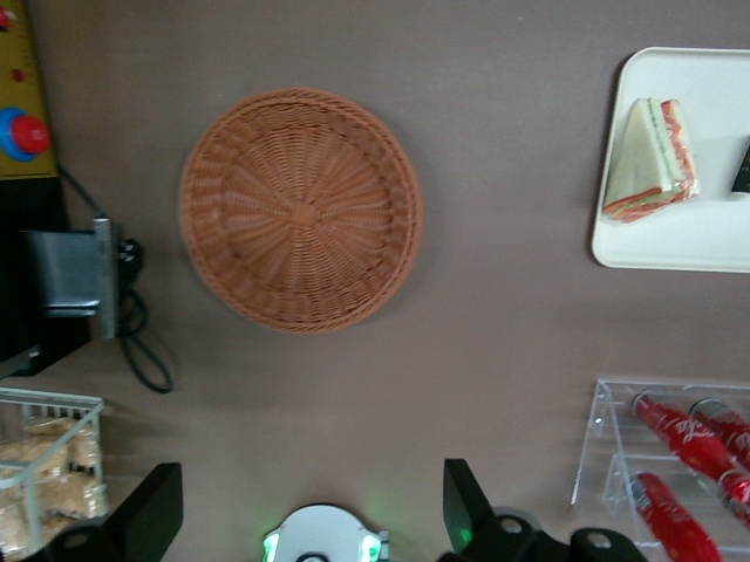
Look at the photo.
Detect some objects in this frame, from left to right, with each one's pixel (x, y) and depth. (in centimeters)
- white wire basket: [19, 479], 54.7 cm
- packaged bread: [27, 450], 63.6 cm
- packaged bread: [73, 494], 65.5 cm
- round wicker basket: [300, 210], 58.7 cm
- clear acrylic rack: [618, 446], 65.0 cm
- wrapped sandwich: [653, 169], 50.3 cm
- red soda bottle: [682, 537], 48.5 cm
- red soda bottle: [689, 439], 55.9 cm
- white tray: [711, 231], 59.3 cm

